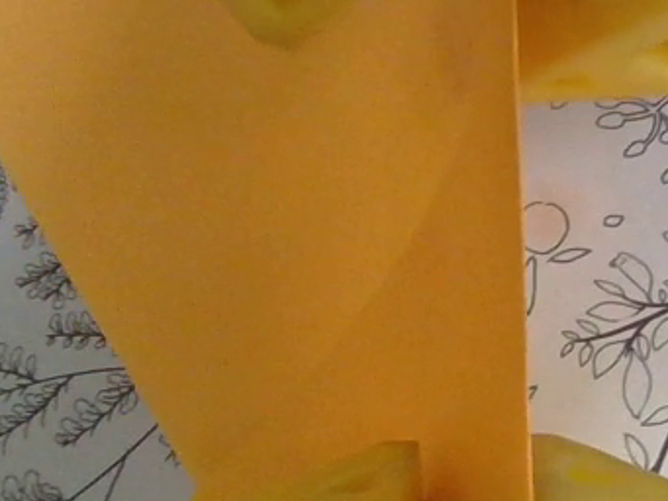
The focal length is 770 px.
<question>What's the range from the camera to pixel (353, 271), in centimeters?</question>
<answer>Approximately 12 centimeters.</answer>
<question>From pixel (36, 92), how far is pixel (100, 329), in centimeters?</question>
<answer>Approximately 5 centimeters.</answer>
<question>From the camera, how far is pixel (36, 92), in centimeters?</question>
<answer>Approximately 16 centimeters.</answer>
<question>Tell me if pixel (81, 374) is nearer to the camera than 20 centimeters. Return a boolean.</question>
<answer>True</answer>
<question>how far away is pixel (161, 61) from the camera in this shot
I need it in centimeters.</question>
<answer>Approximately 15 centimeters.</answer>
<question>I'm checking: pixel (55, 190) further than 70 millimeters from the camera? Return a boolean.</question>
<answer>True</answer>
